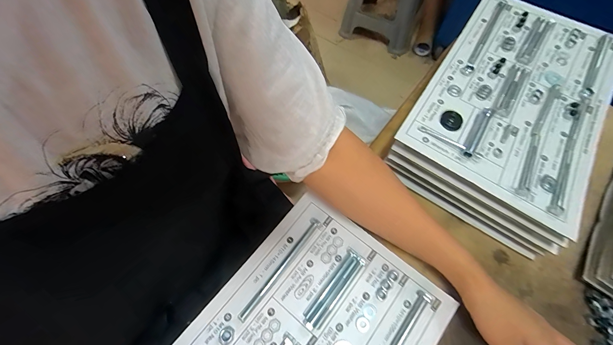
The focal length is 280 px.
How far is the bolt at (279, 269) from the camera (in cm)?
36.2
